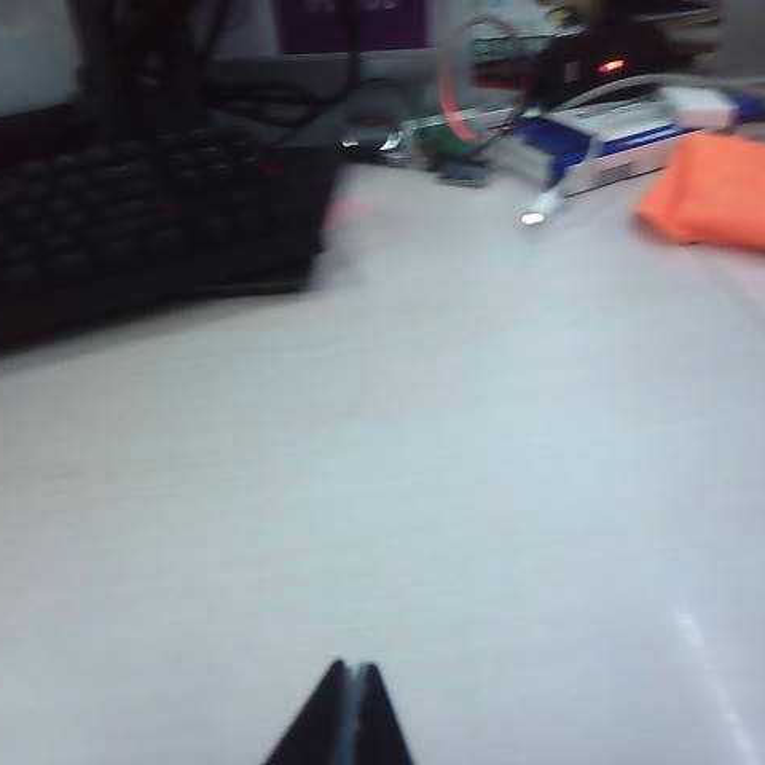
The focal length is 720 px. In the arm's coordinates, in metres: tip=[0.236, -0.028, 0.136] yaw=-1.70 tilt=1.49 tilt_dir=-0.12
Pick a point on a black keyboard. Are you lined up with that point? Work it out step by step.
Black keyboard: at (31, 247)
Going straight down, the gripper lands: below the picture
Gap right in the picture ≈ -0.199 m
Gap up in the picture ≈ 0.286 m
Picture right, in the arm's axes = (cos(yaw), sin(yaw)) = (cos(-1.70), sin(-1.70)) = (-0.129, -0.992)
Picture up, in the arm's axes = (-sin(yaw), cos(yaw)) = (0.992, -0.129)
Move = gap right × picture right + gap up × picture up = -0.199 × (-0.129, -0.992) + 0.286 × (0.992, -0.129) = (0.309, 0.161) m
Target = tip + move = (0.236, -0.028) + (0.309, 0.161) = (0.545, 0.133) m
Distance to move = √(0.309² + 0.161²) = 0.348 m
Lined up (within 0.02 m)? 0.348 ≥ 0.02, so no
